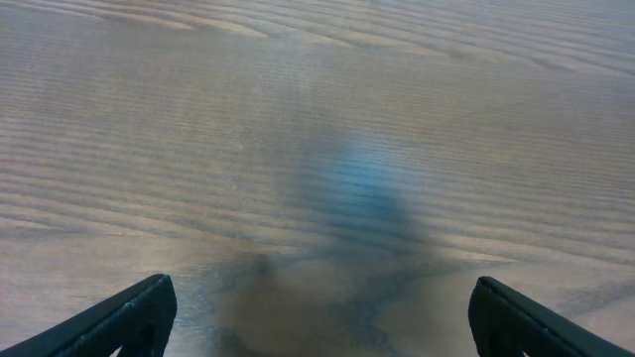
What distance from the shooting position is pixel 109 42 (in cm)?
25.3

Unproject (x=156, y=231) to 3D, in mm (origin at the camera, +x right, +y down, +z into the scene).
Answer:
(-94, 30, 183)

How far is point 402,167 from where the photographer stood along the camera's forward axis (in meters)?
0.220

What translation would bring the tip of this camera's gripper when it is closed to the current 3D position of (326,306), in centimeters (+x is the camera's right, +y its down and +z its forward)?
(0.5, 3.5, 7.7)

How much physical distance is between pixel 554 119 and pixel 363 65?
158mm

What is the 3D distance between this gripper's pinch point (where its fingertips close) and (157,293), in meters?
0.044

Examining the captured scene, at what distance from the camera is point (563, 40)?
30.8cm

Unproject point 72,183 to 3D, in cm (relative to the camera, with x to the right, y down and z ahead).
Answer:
(-14.9, 0.3, 19.3)

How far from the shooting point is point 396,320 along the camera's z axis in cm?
17.2

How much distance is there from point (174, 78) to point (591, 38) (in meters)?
0.389

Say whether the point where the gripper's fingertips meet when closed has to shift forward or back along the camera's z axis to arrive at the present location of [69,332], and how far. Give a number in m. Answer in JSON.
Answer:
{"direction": "back", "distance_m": 0.035}

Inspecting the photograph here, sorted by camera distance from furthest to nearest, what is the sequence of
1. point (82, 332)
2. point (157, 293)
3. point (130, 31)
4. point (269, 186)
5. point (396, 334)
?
point (130, 31)
point (269, 186)
point (396, 334)
point (157, 293)
point (82, 332)

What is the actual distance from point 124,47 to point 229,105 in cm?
10.5

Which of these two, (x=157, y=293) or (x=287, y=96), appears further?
(x=287, y=96)

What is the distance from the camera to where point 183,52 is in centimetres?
25.5

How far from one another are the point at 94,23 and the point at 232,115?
15.3 cm

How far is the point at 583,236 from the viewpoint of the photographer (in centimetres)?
20.6

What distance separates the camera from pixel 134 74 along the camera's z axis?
23.9 centimetres

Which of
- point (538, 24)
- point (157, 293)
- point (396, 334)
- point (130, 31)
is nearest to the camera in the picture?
point (157, 293)

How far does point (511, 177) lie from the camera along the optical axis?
22.4 centimetres

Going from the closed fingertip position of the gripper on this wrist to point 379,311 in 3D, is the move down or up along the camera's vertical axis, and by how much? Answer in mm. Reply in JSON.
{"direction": "down", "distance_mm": 38}

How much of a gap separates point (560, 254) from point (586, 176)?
73 mm

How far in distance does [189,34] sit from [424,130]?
205mm

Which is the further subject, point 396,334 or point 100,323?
point 396,334

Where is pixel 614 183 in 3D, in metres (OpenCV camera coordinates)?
(0.212, 0.004, 0.229)

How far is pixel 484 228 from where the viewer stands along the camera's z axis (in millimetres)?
203

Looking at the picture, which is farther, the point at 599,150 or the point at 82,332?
the point at 599,150
